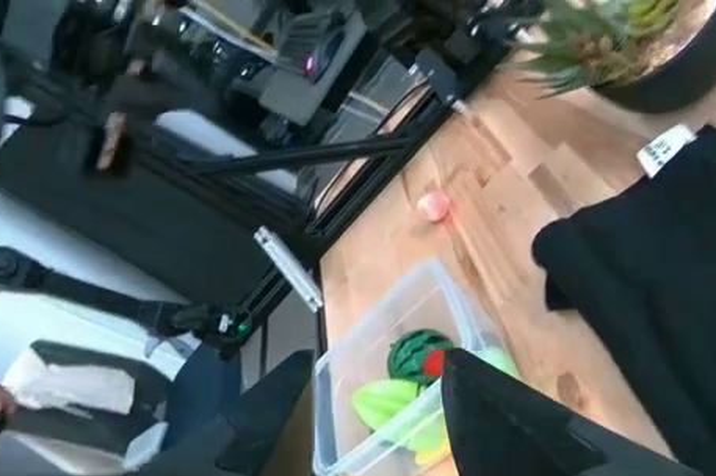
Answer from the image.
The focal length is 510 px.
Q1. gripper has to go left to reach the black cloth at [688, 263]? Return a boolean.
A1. False

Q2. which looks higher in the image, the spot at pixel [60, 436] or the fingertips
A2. The fingertips

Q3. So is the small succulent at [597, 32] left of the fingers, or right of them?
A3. right

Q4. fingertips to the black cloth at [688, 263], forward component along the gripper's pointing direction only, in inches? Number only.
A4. 7.8

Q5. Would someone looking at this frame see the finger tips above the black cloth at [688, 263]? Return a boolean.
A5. False

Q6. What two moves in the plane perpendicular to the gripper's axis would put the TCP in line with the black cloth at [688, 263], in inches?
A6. right by 8.0, then down by 1.6

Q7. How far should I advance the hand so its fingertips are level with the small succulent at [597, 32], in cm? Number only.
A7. 30.3

